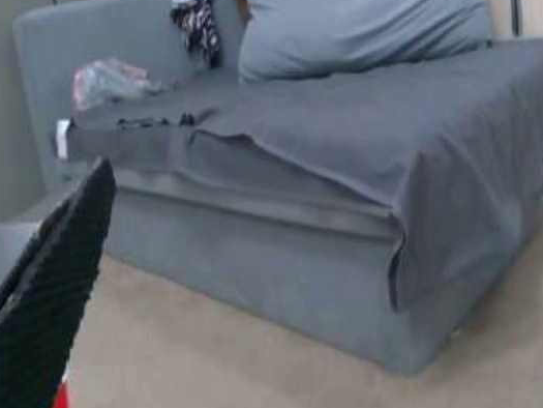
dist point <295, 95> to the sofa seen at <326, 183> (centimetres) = 33.9
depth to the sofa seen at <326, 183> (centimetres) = 70.4
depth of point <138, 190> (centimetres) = 115.2
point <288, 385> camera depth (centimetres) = 77.8
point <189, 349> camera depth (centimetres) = 91.0
